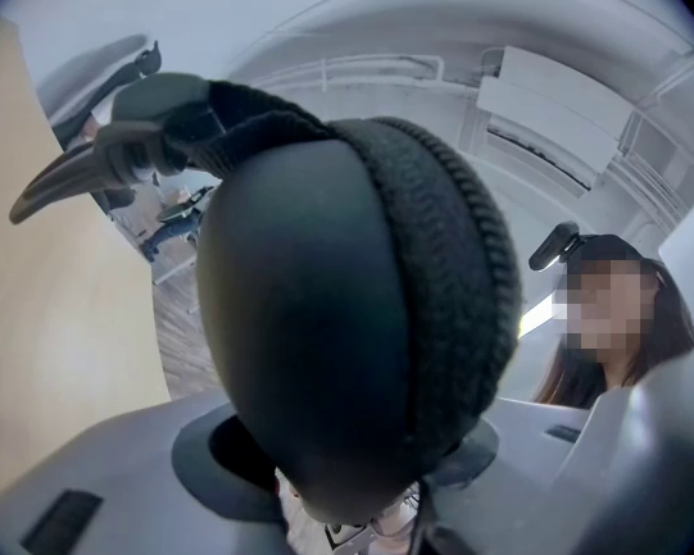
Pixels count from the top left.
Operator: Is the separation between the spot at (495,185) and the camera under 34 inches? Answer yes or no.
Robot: no
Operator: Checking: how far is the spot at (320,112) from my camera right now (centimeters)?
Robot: 316 centimeters
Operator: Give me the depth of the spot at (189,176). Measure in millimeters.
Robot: 3454 millimeters
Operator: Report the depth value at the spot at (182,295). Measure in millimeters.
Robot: 2285 millimeters
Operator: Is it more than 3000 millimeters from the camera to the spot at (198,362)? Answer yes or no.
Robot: no
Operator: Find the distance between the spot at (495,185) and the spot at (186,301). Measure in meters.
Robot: 4.15 meters
